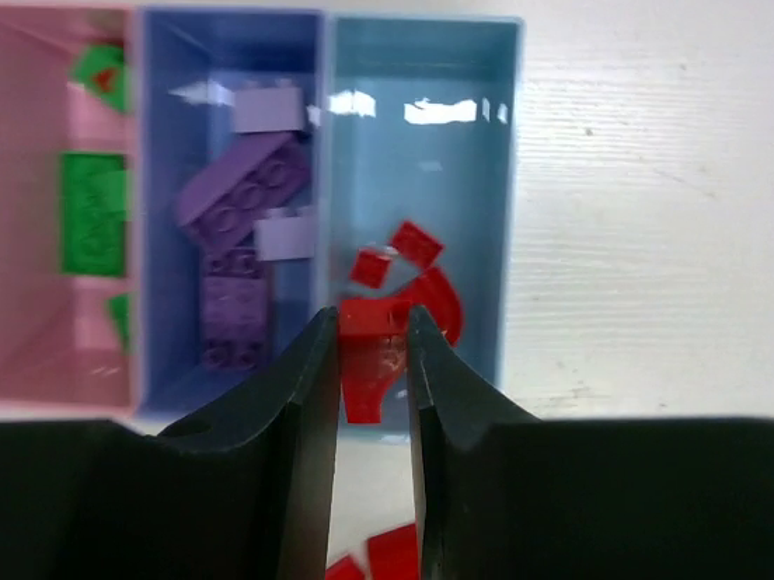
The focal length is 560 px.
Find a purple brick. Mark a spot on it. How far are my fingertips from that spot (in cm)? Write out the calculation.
Where the fingertips would meet: pixel (375, 319), depth: about 14.9 cm
Purple brick: pixel (262, 170), depth: about 25.4 cm
Forward = object depth - fingertip depth = 25.4 - 14.9 = 10.5 cm
Right of the fingertips: about -5.6 cm
Down from the fingertips: about -5.5 cm
Distance = sqrt(forward^2 + right^2 + down^2) = sqrt(10.5^2 + (-5.6)^2 + (-5.5)^2) = 13.1 cm
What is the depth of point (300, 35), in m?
0.232
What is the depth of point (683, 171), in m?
0.274
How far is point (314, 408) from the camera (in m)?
0.106
